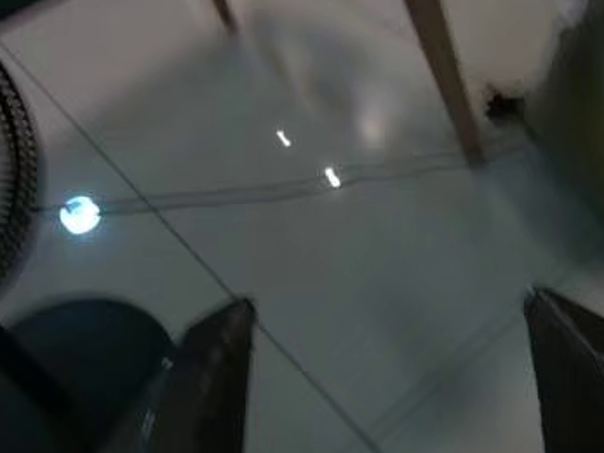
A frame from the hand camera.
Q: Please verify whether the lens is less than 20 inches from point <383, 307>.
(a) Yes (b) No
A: (b) No
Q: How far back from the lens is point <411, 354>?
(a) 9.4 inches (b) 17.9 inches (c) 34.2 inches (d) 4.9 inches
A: (c) 34.2 inches
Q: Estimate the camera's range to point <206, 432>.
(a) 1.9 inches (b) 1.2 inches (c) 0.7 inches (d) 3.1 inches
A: (d) 3.1 inches
